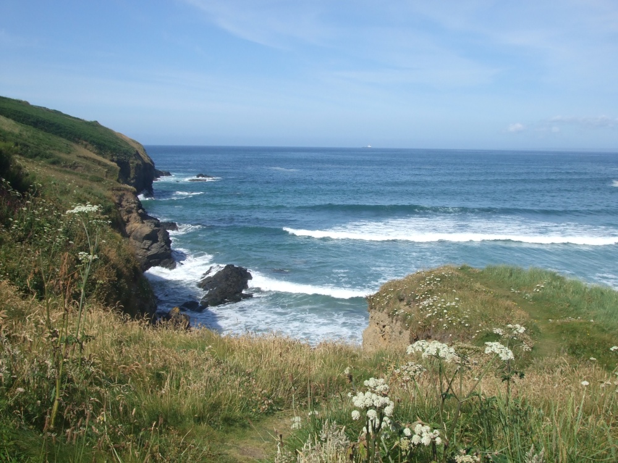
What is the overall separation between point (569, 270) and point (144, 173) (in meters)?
42.7

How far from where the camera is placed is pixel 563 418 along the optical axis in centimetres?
341

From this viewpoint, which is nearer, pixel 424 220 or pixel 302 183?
pixel 424 220

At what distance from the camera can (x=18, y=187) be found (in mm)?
13219

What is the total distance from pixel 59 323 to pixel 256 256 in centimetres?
2118

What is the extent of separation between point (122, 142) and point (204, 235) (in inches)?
1007

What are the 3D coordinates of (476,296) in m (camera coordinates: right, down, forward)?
(5.06, 1.97, 13.09)

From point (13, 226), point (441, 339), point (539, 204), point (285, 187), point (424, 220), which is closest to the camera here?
point (13, 226)

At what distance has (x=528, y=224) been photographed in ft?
123

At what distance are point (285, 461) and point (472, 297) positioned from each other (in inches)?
435

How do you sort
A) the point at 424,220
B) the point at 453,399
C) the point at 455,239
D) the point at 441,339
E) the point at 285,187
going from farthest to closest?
the point at 285,187, the point at 424,220, the point at 455,239, the point at 441,339, the point at 453,399

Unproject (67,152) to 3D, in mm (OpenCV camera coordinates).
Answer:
(-17615, -5796, 31594)

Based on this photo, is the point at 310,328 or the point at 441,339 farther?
the point at 310,328

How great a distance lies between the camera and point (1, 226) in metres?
9.85

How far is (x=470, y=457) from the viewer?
8.61 ft

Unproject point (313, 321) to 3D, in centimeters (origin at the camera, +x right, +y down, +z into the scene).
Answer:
(16, 368, 1759)

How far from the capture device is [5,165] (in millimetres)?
13438

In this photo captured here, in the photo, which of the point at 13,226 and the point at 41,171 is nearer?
the point at 13,226

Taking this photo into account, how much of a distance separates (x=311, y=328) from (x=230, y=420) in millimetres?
12738

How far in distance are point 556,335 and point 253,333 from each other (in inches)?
323

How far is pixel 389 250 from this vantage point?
28.3 meters

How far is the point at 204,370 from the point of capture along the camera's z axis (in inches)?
199

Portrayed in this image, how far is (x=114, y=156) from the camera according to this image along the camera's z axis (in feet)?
141
